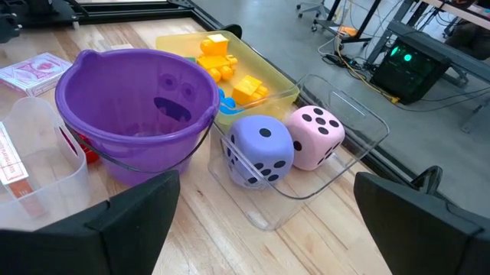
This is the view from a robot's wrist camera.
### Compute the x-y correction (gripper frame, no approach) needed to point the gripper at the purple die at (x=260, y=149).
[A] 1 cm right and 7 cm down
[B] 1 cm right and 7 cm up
[A]

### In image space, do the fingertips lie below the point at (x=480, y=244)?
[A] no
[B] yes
[A]

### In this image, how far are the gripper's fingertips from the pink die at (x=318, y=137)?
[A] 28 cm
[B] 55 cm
[A]

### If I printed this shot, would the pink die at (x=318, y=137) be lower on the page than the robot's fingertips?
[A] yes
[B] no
[B]

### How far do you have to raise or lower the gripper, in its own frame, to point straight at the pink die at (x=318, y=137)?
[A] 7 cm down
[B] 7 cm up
[A]

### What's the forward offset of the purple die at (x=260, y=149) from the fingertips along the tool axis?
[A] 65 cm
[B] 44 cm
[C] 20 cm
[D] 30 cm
[C]

